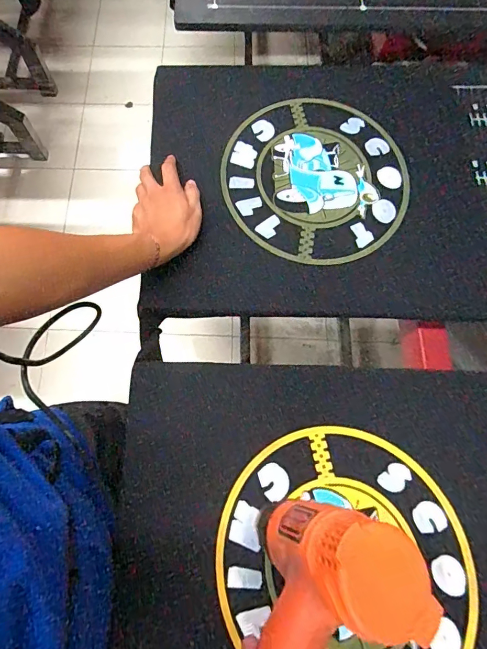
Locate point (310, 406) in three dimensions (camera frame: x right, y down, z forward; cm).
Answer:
(7.6, 9.1, 53.9)

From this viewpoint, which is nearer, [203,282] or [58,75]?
[203,282]

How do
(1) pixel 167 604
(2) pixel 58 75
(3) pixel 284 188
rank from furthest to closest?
1. (2) pixel 58 75
2. (3) pixel 284 188
3. (1) pixel 167 604

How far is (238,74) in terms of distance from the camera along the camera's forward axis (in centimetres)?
60.1

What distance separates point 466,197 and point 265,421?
1.373ft

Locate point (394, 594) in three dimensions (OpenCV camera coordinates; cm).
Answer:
(8.5, 15.3, 29.4)

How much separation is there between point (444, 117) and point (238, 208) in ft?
1.159

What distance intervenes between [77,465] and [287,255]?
13.98 inches

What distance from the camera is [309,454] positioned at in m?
0.532

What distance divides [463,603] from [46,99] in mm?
1995

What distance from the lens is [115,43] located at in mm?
1716

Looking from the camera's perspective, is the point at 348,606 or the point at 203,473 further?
the point at 203,473

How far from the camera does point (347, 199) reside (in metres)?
0.589

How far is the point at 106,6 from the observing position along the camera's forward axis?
1694 millimetres

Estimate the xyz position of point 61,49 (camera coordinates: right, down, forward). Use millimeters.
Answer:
(-862, -1304, 1688)

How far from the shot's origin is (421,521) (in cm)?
52.8

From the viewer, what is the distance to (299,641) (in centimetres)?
31.5

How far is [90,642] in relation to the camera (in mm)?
391

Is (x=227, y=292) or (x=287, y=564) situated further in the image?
(x=227, y=292)

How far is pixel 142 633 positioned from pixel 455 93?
79.1 centimetres

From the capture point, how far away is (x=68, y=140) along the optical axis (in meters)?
1.522

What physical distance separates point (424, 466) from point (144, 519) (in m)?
0.313

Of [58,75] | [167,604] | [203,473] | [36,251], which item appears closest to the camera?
[36,251]
